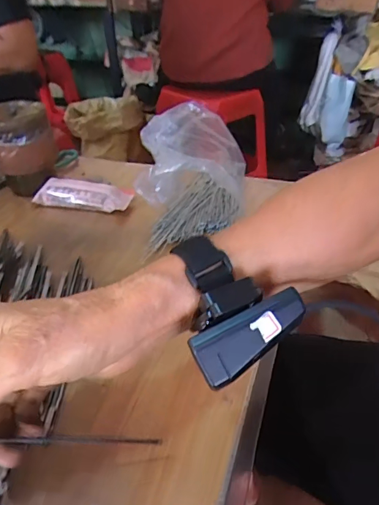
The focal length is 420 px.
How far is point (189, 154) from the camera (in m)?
0.523
